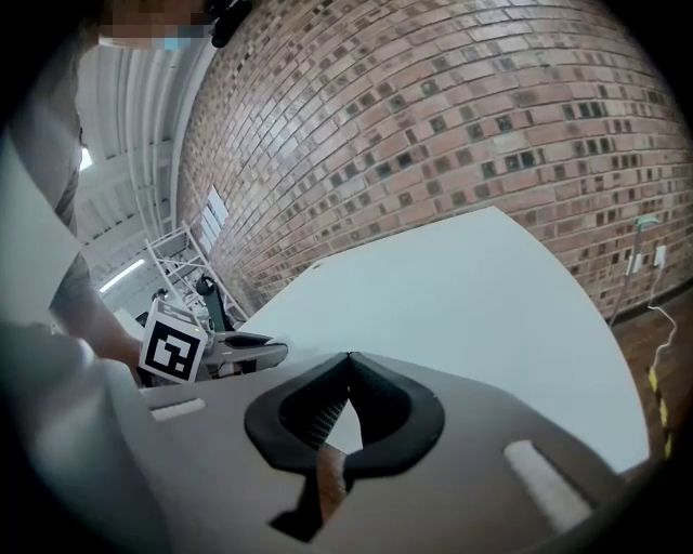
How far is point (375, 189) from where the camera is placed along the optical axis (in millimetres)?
547

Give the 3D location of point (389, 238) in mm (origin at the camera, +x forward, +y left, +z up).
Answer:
(586, -150, 132)

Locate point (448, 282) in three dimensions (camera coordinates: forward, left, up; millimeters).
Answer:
(236, -159, -14)

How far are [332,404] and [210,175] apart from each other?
5.205 ft

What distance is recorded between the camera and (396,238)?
553 millimetres

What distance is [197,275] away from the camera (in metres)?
2.161

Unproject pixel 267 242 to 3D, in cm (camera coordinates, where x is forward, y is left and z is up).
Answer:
(100.2, 52.9, 20.6)

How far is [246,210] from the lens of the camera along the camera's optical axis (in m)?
0.931

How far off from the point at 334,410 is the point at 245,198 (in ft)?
3.826

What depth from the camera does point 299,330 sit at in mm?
336

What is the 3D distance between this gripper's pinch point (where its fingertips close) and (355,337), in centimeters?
14.2

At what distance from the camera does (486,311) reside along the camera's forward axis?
0.157m

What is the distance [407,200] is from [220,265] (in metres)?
2.140

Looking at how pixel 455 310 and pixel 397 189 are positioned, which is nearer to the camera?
pixel 455 310

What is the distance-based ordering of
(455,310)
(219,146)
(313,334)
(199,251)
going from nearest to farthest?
(455,310)
(313,334)
(219,146)
(199,251)

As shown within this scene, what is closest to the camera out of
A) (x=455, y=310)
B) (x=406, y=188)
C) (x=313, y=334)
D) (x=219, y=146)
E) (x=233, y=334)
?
(x=455, y=310)

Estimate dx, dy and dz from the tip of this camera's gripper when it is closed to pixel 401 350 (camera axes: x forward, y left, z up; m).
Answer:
(0.075, -0.070, -0.039)

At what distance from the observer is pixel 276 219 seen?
2.786 feet

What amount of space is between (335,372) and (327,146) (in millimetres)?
699

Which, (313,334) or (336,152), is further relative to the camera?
(336,152)

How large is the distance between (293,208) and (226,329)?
3.711 feet

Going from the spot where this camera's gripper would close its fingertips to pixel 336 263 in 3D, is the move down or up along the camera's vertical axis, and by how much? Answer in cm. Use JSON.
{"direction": "up", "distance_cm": 9.5}

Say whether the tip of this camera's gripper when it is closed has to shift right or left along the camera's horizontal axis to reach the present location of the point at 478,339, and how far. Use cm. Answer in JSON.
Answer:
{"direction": "right", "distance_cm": 14.2}

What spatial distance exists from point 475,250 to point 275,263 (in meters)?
1.113

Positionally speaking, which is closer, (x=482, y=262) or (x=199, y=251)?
(x=482, y=262)

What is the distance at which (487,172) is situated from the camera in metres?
0.353

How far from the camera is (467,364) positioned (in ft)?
0.408
